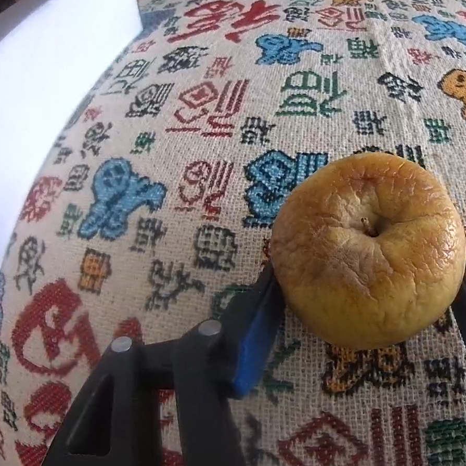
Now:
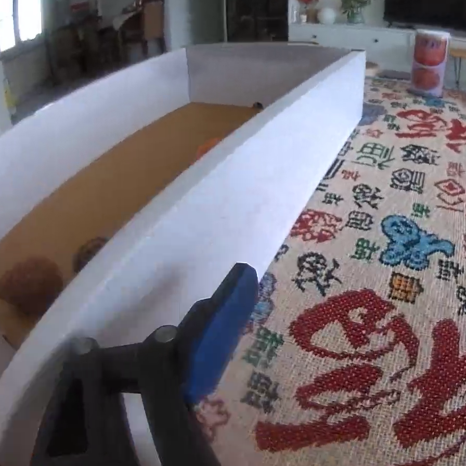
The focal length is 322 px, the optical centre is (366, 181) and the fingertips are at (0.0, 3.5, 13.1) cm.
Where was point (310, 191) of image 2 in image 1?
[45, 151]
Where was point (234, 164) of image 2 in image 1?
out of view
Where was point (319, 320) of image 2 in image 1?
[27, 326]
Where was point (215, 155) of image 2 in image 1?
out of view
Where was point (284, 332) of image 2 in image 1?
[9, 343]
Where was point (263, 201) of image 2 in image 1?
out of view
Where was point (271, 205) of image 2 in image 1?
out of view
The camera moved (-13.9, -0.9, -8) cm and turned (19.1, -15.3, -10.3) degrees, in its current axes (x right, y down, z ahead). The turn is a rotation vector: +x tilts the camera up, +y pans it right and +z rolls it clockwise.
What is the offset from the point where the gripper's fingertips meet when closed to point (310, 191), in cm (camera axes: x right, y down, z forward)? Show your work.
Same point in image 1: (45, 151)
Lens distortion: too large to triangulate
Estimated depth ≈ 28.1 cm
Right of the camera = (x − centre x) × depth ÷ focal length = (310 − 366) × 28.1 ÷ 322 = -4.9 cm
Down from the camera = (y − centre y) × depth ÷ focal length = (191 − 181) × 28.1 ÷ 322 = 0.9 cm
From the fingertips = (right, down, depth) − fingertips = (-4.9, 0.9, 28.1) − (0.0, 3.5, 13.1) = (-4.9, -2.6, 15.0) cm
Between the fingers? no
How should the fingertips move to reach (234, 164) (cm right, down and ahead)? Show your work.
Same point in image 1: out of view, so can't triangulate
Estimated depth ≈ 15.0 cm
Right of the camera ≈ -6.6 cm
Down from the camera ≈ -0.8 cm
From the fingertips = (right, down, depth) − fingertips = (-6.6, -0.8, 15.0) − (0.0, 3.5, 13.1) = (-6.6, -4.3, 1.9) cm
Between the fingers? no
